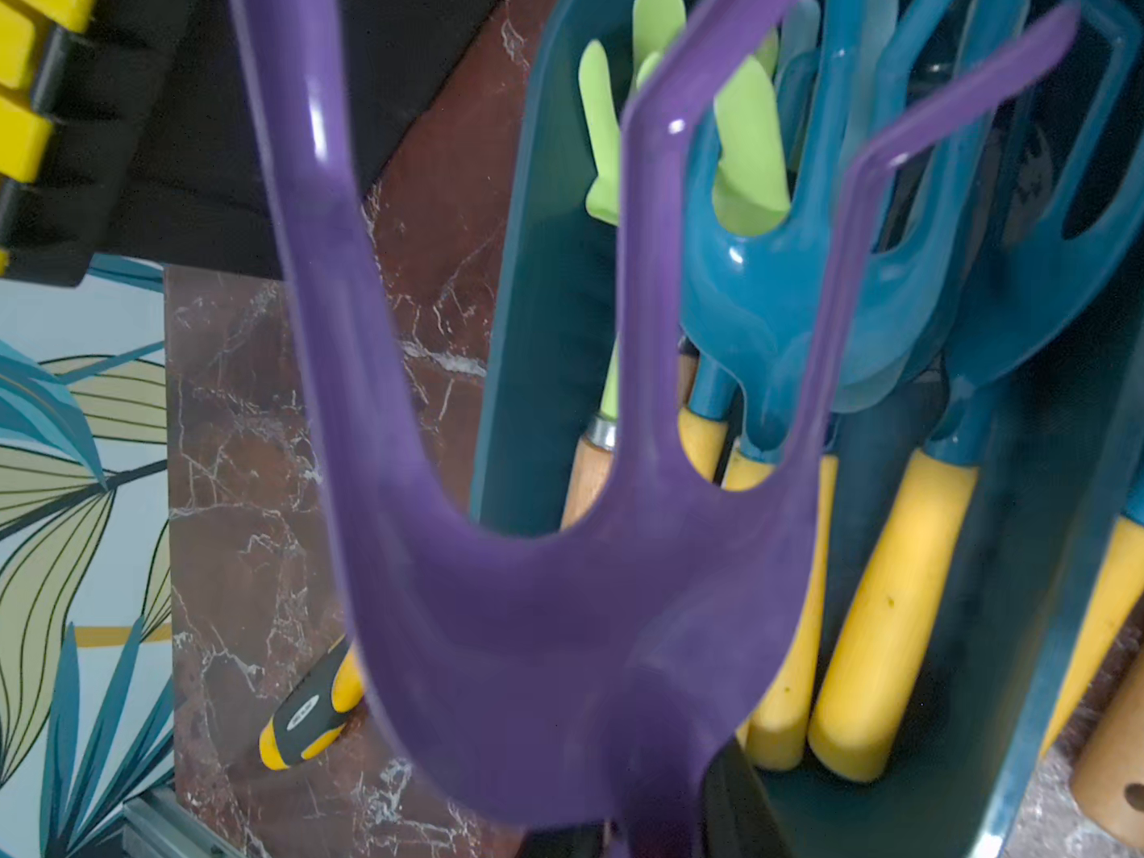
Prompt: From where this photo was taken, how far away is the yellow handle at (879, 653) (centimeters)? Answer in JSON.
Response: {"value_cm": 16.3}

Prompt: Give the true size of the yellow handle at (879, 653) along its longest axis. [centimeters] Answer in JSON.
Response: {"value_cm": 9.8}

